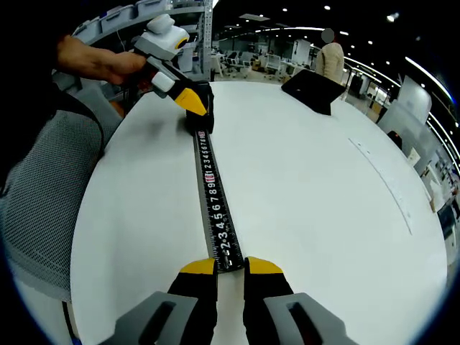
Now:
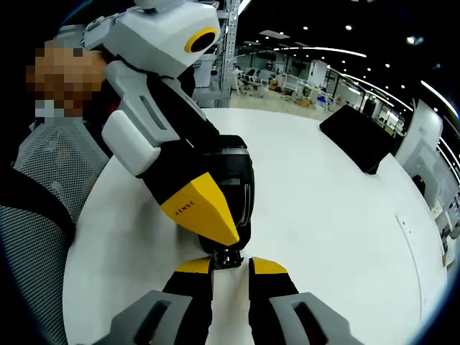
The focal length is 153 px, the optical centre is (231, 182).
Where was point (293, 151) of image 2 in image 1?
[253, 99]
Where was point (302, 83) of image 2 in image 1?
[285, 62]
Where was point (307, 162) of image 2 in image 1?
[263, 104]
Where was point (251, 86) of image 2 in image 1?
[234, 68]
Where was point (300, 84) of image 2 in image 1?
[282, 63]
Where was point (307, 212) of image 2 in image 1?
[257, 123]
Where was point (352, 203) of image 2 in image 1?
[299, 124]
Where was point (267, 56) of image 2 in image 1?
[248, 38]
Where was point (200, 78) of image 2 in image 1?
[184, 64]
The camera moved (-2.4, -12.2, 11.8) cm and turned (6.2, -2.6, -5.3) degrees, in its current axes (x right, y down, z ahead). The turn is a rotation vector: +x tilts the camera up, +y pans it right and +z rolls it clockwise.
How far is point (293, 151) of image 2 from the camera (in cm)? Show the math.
In image 1: (253, 99)
Lens distortion: too large to triangulate
Depth by eye: about 28.1 cm
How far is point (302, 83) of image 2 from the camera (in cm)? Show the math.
In image 1: (285, 62)
Lens distortion: too large to triangulate
Depth by eye: about 317.9 cm
